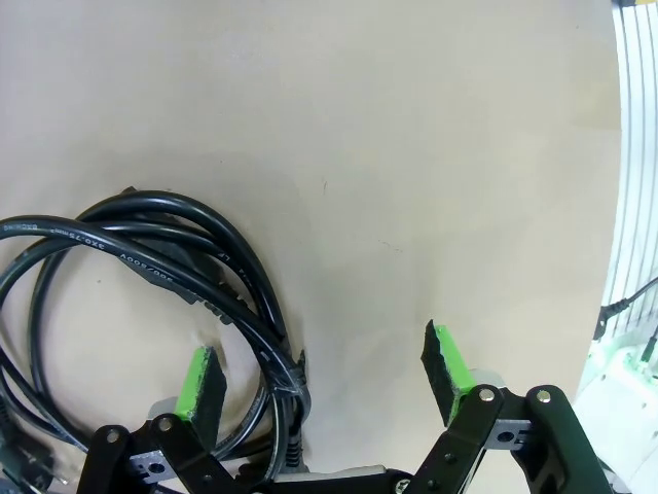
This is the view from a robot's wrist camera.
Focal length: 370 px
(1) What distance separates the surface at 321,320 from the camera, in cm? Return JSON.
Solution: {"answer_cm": 15.3}
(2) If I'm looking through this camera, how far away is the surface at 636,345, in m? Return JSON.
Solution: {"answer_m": 0.386}
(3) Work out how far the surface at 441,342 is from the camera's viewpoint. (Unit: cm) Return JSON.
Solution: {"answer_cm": 12.8}
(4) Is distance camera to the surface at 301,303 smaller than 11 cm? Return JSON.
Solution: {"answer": false}
